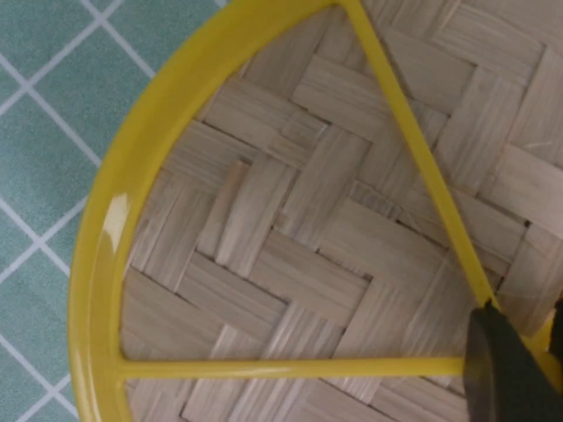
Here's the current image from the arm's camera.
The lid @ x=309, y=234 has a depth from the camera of 19.2 cm.
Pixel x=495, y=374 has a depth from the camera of 9.2 cm.
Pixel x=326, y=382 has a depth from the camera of 19.0 cm.
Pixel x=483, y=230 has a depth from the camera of 18.4 cm.
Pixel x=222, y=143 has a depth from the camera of 19.8 cm.
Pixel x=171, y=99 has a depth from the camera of 19.4 cm.
